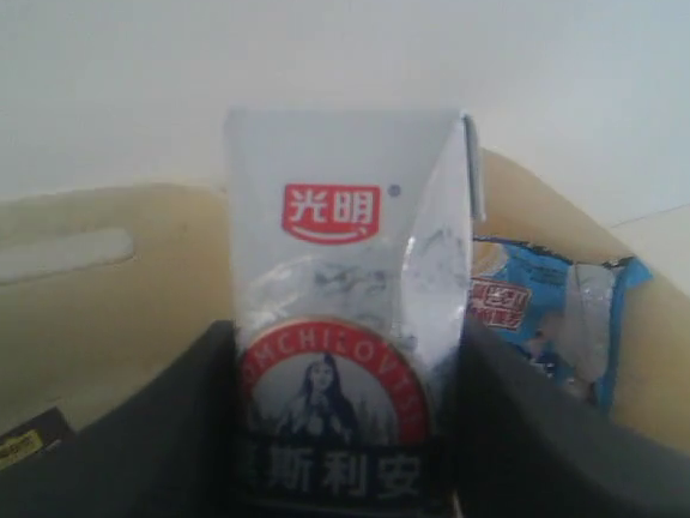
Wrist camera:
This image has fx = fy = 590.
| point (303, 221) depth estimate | 4 in |
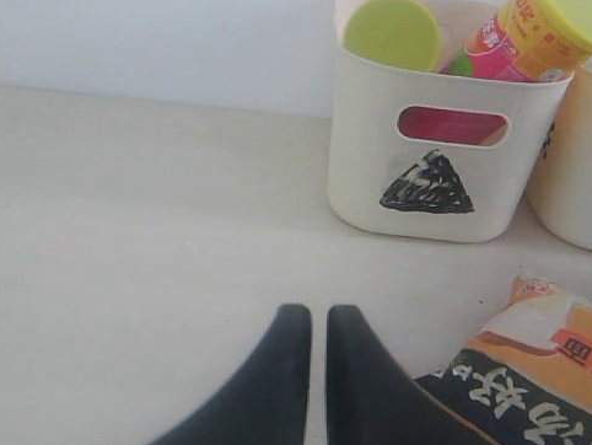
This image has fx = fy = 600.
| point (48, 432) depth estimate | 13 in |
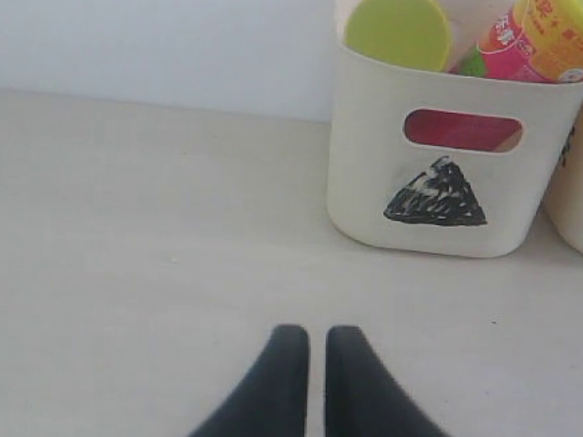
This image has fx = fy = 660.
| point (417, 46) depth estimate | 17 in |
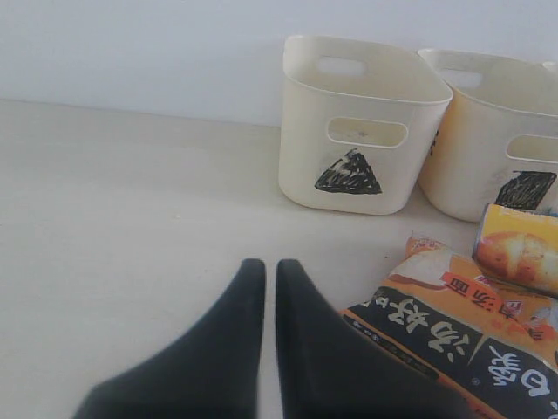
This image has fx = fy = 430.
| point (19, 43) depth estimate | 24 in |
